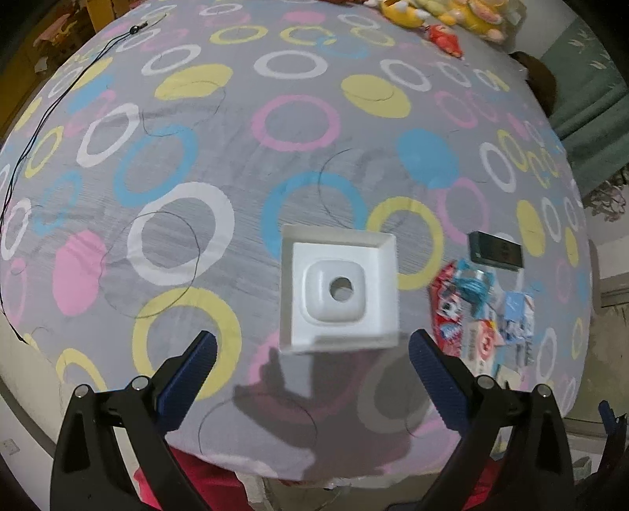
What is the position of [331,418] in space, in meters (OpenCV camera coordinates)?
(0.017, 0.141, 0.189)

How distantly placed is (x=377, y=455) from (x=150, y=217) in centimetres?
33.5

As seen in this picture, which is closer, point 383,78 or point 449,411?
point 449,411

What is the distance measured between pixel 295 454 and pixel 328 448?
33 mm

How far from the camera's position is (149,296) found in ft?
0.596

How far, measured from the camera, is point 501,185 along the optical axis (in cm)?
30.1

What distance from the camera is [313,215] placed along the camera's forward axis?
226 mm

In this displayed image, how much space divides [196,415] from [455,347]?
0.260 meters

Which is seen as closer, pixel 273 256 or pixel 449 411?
pixel 449 411

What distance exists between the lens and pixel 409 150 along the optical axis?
0.269 meters

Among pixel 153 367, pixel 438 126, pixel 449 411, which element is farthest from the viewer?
pixel 438 126

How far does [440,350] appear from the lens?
8.8 cm

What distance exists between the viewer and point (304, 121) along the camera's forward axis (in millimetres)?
248

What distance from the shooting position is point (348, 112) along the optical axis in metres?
0.263

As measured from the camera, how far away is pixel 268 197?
0.725 feet

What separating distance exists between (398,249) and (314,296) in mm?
103

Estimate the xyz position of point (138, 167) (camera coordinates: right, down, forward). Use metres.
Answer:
(-0.194, -0.108, 0.201)

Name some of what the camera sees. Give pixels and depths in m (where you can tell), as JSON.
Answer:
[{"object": "ring-patterned bed sheet", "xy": [220, 130]}, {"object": "white square tray", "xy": [339, 289], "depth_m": 0.213}, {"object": "black cable", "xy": [43, 118]}]
